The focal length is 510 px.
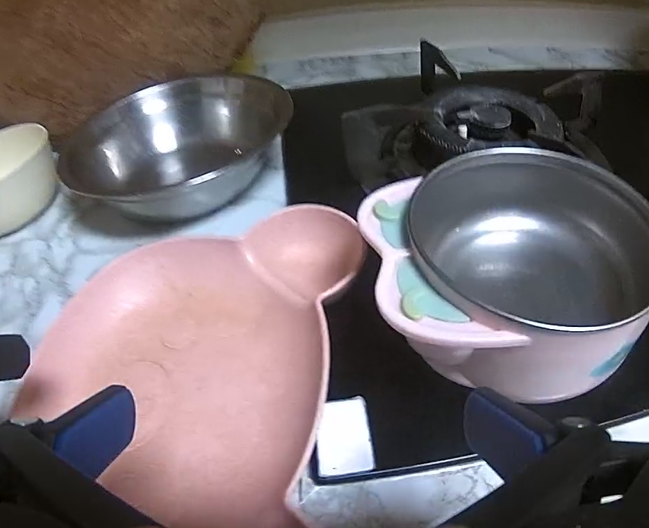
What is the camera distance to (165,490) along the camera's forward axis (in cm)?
21.4

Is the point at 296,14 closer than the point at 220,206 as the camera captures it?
No

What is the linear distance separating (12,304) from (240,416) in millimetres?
205

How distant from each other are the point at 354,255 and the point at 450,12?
424mm

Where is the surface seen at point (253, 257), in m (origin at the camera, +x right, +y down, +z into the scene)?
(-0.040, -0.004, 0.289)

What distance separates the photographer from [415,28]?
560 millimetres

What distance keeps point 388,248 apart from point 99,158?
290mm

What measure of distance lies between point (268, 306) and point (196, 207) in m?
0.111

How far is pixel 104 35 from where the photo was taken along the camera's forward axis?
16.04 inches

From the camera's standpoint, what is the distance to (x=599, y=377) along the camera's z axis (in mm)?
195

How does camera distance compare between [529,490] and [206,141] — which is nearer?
[529,490]

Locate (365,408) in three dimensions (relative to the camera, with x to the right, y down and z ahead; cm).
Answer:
(2.0, 6.8, 23.8)

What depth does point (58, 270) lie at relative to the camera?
0.345 meters

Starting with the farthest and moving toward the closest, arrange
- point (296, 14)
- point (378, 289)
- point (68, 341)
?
point (296, 14)
point (68, 341)
point (378, 289)

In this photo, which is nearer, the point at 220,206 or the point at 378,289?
the point at 378,289

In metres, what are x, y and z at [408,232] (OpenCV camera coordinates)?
(0.035, -0.013, 0.214)

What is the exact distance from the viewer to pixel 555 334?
6.70 inches

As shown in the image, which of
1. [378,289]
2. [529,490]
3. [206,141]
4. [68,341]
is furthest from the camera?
[206,141]

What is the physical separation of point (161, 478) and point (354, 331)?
124 mm

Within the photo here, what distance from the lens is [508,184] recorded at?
0.257 meters

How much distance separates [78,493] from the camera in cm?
6.2

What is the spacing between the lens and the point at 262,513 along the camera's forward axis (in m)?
0.195

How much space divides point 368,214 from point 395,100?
10.75 inches
